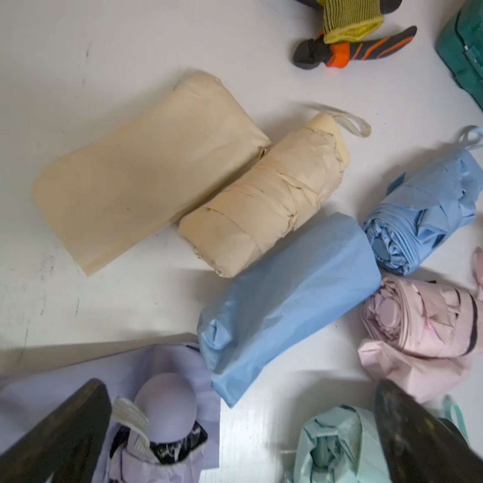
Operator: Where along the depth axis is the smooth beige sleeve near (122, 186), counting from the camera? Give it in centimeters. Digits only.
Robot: 21.8
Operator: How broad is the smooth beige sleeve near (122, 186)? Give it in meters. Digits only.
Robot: 0.089
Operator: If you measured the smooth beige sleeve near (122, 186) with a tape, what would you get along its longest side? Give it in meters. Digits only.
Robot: 0.172
